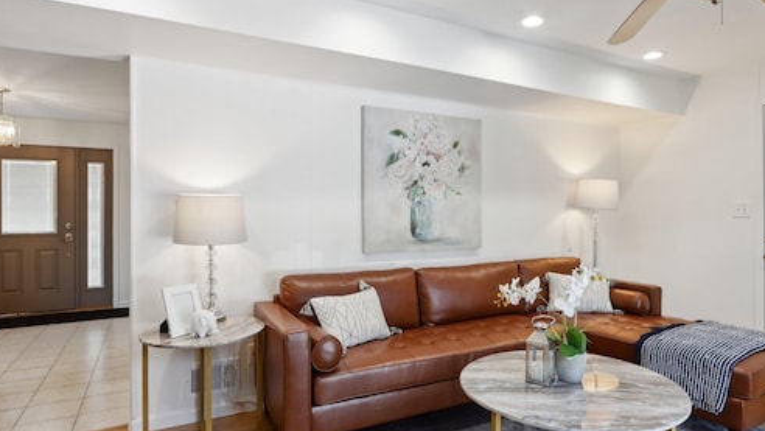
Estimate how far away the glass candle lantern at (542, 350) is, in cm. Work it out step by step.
Opposite edges: (540, 314), (540, 385)
Real size ≈ 30.3 cm
Size in the image = 385 - 314 = 71 px
Focal length ≈ 480 px
Distance from the camera = focal length * real size / size in the image = 480 * 30.3 / 71 = 204.8 cm
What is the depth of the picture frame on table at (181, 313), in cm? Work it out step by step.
Opposite edges: (179, 285), (187, 335)
Real size ≈ 26.6 cm
Size in the image = sqrt((187 - 179)^2 + (335 - 285)^2) = 51 px
Distance from the camera = focal length * real size / size in the image = 480 * 26.6 / 51 = 250.4 cm
